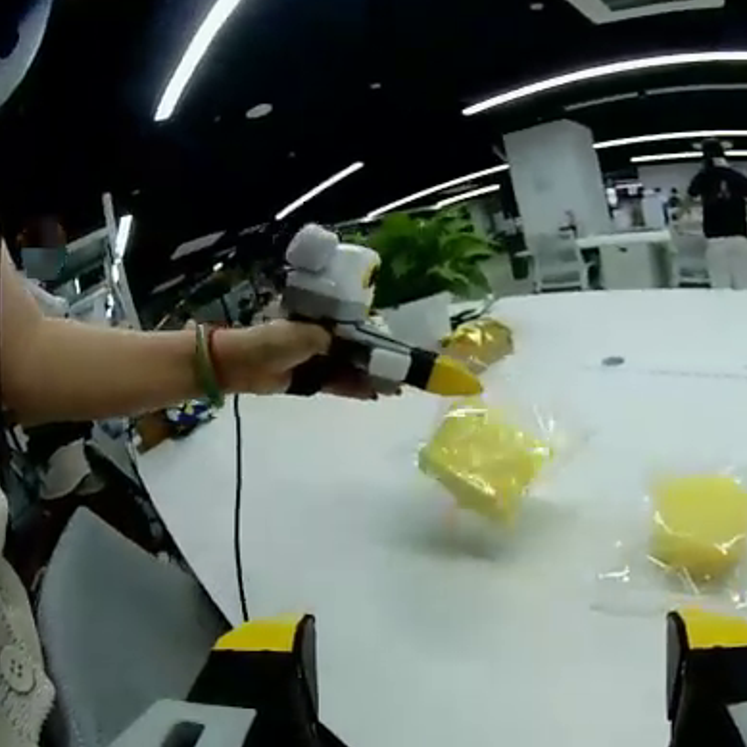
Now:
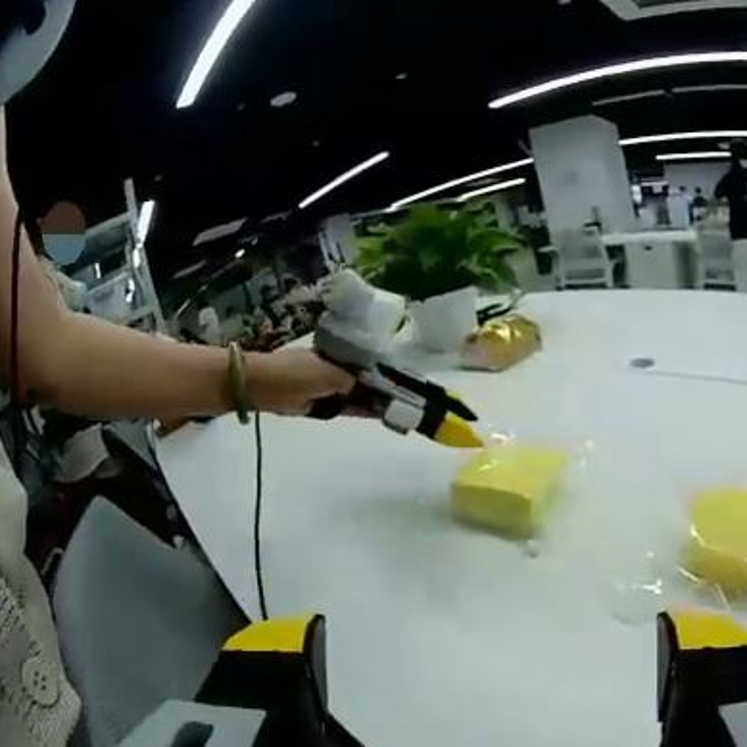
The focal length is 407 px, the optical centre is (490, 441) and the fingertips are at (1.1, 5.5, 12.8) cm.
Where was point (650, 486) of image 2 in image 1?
[619, 478]
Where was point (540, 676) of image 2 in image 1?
[516, 667]
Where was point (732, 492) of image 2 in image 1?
[699, 480]
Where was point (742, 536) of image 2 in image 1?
[709, 522]
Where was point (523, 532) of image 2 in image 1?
[498, 527]
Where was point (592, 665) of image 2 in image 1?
[566, 654]
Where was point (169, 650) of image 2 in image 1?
[155, 657]
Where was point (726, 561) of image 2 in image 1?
[694, 547]
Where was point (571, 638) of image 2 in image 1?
[545, 628]
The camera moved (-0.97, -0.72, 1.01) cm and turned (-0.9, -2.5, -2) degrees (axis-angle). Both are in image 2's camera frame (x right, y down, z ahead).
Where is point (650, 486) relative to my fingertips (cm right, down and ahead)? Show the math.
Match in image 1: (619, 478)
Lens distortion: too large to triangulate
Depth by eye ≈ 35.2 cm
Right of the camera ≈ 14.7 cm
Down from the camera ≈ 4.2 cm
From the fingertips = (right, down, depth) − fingertips = (14.7, 4.2, 35.2) − (1.1, 5.5, 12.8) = (13.6, -1.3, 22.4) cm
Between the fingers? no
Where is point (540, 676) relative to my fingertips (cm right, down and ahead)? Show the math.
Match in image 1: (516, 667)
Lens distortion: too large to triangulate
Depth by eye ≈ 22.0 cm
Right of the camera ≈ 3.1 cm
Down from the camera ≈ 14.6 cm
From the fingertips = (right, down, depth) − fingertips = (3.1, 14.6, 22.0) − (1.1, 5.5, 12.8) = (2.0, 9.1, 9.2) cm
Between the fingers? no
